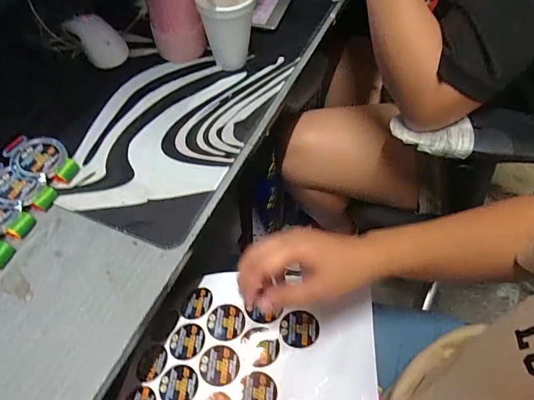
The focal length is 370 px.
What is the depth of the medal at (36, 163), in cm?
45.3
